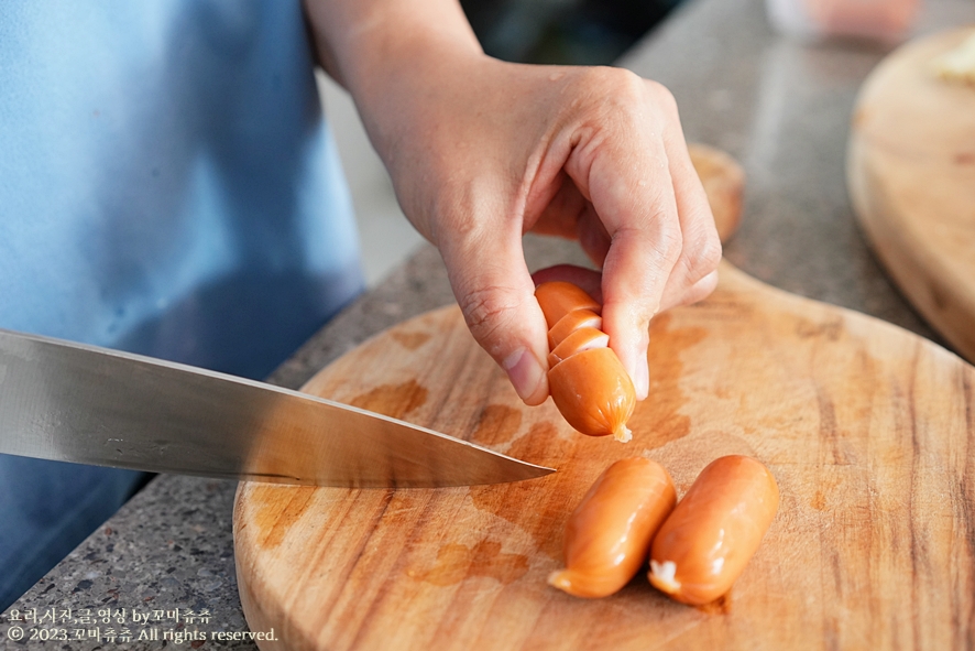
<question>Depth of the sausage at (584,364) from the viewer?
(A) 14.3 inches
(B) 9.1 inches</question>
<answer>(A)</answer>
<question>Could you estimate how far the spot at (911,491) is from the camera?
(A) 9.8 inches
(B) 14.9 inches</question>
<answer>(B)</answer>
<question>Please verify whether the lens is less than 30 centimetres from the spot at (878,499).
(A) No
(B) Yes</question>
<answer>(A)</answer>
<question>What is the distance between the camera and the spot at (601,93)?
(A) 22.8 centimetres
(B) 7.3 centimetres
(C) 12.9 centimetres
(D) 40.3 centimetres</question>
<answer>(D)</answer>
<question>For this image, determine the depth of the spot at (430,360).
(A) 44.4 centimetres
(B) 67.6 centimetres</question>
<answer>(A)</answer>
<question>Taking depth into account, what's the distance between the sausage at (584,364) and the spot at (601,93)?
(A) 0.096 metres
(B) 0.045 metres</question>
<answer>(A)</answer>
